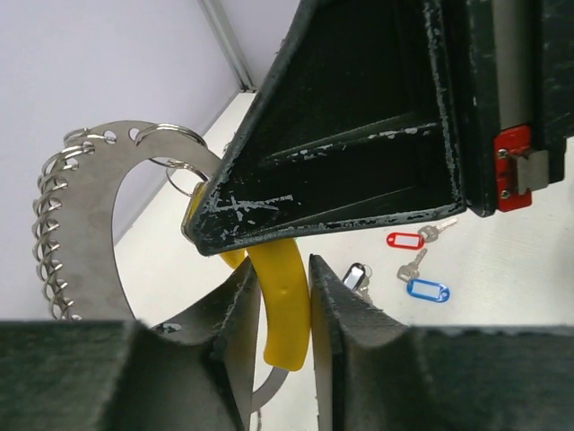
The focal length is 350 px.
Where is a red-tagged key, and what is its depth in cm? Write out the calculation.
Location: (411, 241)
Edges: (386, 239), (423, 242)
Size in the image = sqrt((423 - 386)^2 + (242 - 239)^2) = 37 px
True size ≈ 4.7 cm
Depth = focal length * true size / size in the image = 350 * 4.7 / 37 = 44.5 cm
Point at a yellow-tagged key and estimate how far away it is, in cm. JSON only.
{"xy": [275, 259], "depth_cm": 12.0}
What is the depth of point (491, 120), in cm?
7.6
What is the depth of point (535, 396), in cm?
3.0
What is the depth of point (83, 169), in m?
0.11
